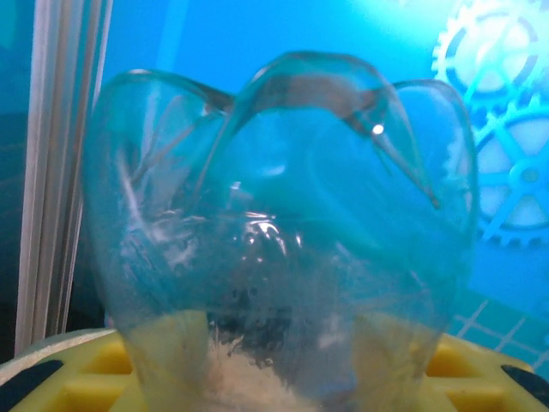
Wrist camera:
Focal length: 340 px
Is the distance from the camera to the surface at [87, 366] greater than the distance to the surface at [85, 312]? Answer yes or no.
no
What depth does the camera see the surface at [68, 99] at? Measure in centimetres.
approx. 31.0 cm
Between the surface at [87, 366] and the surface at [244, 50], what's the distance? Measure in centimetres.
approx. 27.6 cm
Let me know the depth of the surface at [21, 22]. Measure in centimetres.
approx. 26.0 cm
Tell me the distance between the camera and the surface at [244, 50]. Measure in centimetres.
approx. 28.5 cm
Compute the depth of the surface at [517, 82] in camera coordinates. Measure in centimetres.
approx. 25.4 cm
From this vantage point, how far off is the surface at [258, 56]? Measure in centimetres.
approx. 28.4 cm
